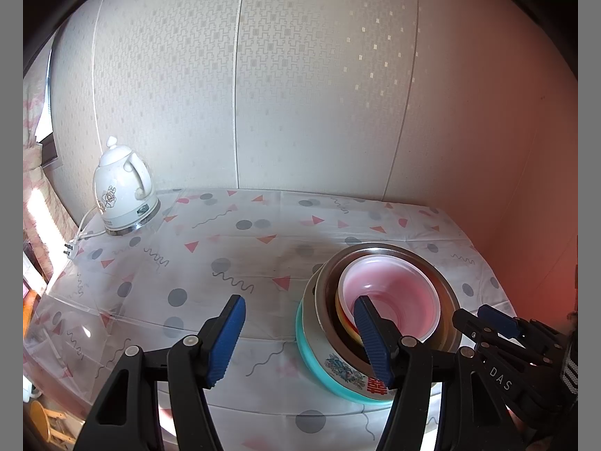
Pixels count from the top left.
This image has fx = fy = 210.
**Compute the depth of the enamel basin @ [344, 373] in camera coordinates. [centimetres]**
16.0 cm

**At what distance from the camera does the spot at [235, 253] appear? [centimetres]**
33.3 cm

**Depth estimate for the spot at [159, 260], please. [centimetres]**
30.1 cm

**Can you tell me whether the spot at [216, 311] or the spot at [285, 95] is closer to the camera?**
the spot at [216, 311]

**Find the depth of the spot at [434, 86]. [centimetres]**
34.5 cm

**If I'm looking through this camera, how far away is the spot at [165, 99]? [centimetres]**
31.9 cm

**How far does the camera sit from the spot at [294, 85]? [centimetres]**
35.5 cm

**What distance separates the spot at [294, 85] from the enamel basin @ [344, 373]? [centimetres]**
48.4 cm

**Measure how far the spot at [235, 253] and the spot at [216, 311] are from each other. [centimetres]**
10.9 cm

